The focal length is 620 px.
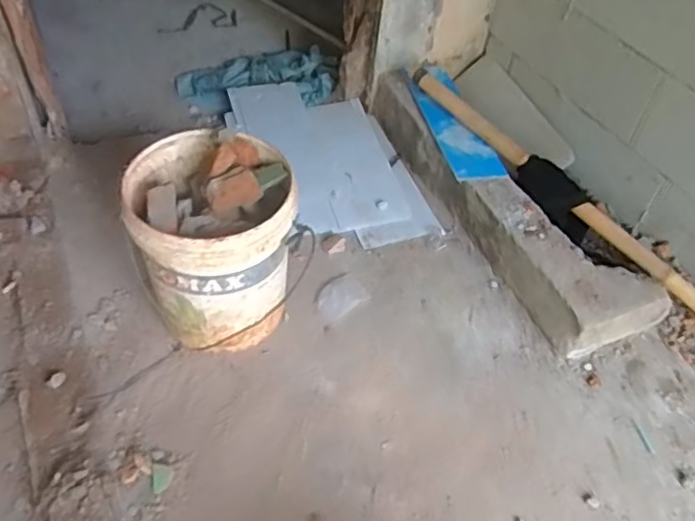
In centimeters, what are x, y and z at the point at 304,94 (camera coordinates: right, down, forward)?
(-13.1, -51.1, 190.2)

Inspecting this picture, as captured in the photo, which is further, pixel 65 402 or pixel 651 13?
pixel 651 13

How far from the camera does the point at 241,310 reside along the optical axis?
118.8cm

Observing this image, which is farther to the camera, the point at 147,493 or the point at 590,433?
the point at 590,433

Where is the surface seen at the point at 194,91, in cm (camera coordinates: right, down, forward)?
(-47.4, -52.1, 191.4)

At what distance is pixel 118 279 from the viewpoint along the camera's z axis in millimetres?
1376

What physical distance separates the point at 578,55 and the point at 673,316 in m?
0.674

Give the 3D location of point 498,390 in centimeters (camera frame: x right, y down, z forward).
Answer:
(30.8, 26.6, 126.3)

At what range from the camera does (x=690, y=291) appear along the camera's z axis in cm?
138.0

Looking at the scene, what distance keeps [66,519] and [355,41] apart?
1.378 m

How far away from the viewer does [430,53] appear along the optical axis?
180.2 cm

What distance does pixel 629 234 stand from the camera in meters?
1.459

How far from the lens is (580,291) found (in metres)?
1.283

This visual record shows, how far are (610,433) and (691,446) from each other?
153 mm

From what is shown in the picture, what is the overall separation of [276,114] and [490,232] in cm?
77.1

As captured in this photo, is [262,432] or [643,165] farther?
[643,165]

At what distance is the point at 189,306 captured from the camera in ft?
3.793

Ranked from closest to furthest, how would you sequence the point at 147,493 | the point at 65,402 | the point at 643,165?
the point at 147,493
the point at 65,402
the point at 643,165

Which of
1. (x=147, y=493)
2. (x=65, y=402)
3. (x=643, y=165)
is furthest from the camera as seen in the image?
(x=643, y=165)

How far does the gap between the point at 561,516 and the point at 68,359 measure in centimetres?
98.2

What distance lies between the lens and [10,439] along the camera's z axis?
114.6cm

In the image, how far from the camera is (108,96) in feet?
6.881

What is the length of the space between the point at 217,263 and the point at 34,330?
0.512 meters
